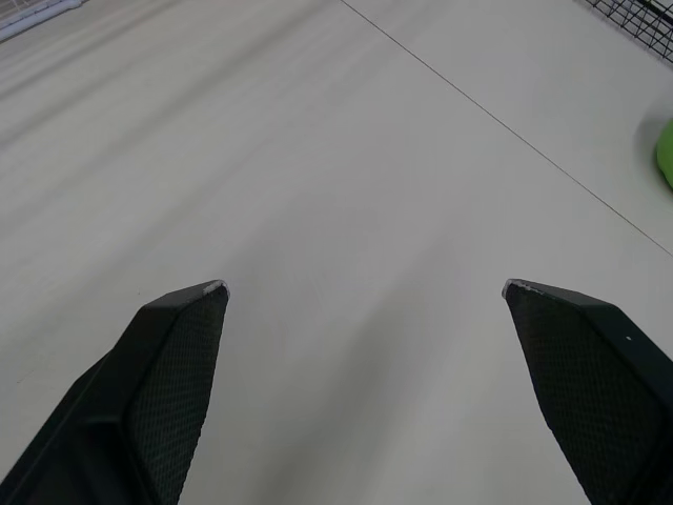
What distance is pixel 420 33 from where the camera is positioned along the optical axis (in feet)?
0.916

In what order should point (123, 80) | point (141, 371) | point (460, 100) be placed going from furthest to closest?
point (460, 100) > point (123, 80) > point (141, 371)

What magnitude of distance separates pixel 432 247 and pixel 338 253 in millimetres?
49

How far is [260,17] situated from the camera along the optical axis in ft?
0.827

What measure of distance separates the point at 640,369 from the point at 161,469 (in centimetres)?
7.4

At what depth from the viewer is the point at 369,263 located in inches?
7.62

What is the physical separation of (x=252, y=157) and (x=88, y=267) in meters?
0.091

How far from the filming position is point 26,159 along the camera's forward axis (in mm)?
183

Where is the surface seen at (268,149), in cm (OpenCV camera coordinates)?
(-3.7, -5.5, 21.3)

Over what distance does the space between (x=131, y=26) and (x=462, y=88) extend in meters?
0.202

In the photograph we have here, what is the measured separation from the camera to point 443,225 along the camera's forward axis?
8.44 inches

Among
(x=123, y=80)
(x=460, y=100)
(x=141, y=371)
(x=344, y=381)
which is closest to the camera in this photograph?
(x=141, y=371)

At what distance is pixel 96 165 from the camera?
0.622 ft

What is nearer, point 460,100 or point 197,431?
point 197,431

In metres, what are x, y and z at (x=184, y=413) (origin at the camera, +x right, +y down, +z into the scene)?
(-0.027, 0.028, 0.072)

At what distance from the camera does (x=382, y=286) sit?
0.189m

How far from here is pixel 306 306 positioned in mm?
177

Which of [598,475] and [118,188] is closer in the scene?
[598,475]

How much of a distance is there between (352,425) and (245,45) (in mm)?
215

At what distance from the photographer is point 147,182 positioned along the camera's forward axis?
191 mm

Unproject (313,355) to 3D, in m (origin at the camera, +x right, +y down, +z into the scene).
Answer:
(-0.011, 0.041, 0.168)

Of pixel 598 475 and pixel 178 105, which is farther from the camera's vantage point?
pixel 178 105

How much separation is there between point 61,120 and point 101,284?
0.089 m
